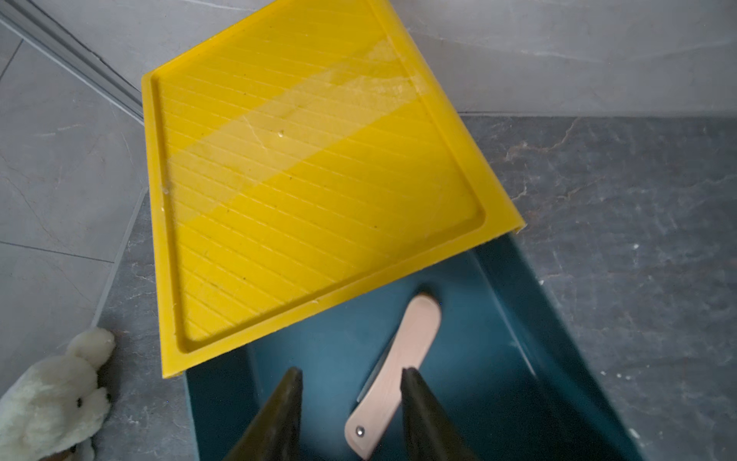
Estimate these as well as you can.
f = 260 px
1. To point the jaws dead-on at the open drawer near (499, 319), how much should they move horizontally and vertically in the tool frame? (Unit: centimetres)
Right 9.0 centimeters / down 3.1 centimeters.
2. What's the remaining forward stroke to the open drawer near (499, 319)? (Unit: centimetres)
About 6.0 centimeters.
